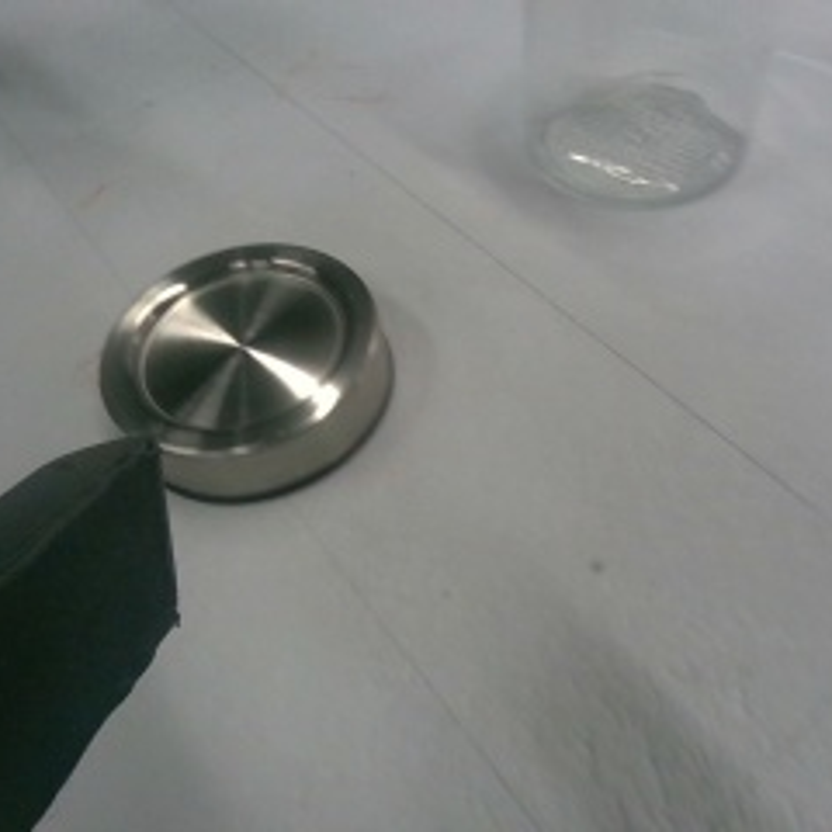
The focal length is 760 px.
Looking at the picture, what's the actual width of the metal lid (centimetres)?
About 6.6 cm.
